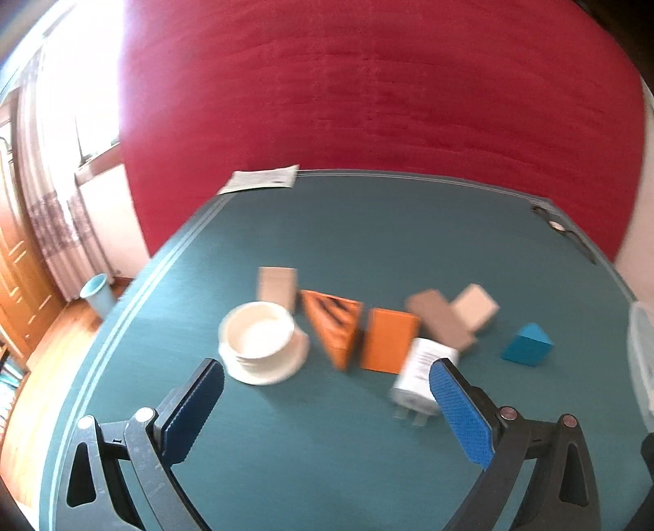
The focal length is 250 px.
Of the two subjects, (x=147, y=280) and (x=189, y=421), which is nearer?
(x=189, y=421)

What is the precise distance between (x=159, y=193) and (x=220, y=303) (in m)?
0.621

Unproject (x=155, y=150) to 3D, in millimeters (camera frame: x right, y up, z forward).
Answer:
(-480, 381, 510)

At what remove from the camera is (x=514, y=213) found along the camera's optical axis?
353 millimetres

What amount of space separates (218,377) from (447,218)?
13.75 inches

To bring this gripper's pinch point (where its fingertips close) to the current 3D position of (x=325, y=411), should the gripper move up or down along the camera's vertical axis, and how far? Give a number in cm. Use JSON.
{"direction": "down", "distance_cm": 4.6}

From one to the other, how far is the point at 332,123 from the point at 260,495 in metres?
0.575

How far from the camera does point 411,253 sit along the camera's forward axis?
10.54 inches

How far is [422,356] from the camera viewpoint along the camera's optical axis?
0.498ft

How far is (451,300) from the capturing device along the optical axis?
212mm

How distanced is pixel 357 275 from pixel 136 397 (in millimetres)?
235

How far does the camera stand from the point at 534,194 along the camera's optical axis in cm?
43.9

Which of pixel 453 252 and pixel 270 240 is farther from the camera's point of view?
pixel 270 240

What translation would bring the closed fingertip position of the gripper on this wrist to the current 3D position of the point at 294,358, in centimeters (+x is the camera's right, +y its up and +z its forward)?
(-2.3, -1.6, 4.0)

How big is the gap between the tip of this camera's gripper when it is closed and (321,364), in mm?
50

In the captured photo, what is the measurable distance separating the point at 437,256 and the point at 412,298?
96mm

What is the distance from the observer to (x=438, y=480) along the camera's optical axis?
0.105 m

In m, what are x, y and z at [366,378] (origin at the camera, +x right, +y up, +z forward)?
(0.027, -0.064, 0.165)

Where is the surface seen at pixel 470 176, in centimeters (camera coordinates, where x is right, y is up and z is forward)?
(32.1, 24.5, 46.3)

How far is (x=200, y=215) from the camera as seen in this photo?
1.252ft

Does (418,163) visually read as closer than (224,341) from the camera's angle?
No

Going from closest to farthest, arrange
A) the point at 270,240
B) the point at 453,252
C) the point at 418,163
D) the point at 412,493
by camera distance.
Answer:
the point at 412,493 → the point at 453,252 → the point at 270,240 → the point at 418,163

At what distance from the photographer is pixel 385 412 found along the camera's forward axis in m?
0.145

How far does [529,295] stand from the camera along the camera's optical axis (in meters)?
0.208

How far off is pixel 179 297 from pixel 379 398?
8.57 inches

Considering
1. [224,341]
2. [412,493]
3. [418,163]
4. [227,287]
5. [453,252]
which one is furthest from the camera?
[418,163]

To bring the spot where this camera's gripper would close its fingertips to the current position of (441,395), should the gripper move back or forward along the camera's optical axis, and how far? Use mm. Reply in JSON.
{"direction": "back", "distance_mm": 38}
